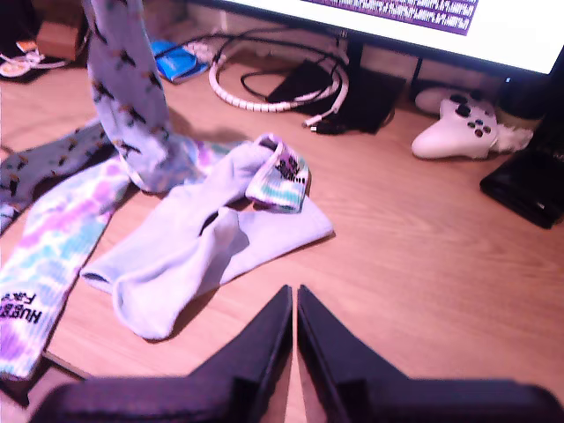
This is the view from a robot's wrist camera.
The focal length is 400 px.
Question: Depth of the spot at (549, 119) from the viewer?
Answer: approx. 53.4 centimeters

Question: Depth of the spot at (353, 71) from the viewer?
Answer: approx. 66.3 centimeters

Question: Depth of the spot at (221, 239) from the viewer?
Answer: approx. 37.7 centimeters

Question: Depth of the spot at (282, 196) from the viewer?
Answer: approx. 44.3 centimeters

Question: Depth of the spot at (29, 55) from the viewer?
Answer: approx. 65.9 centimeters

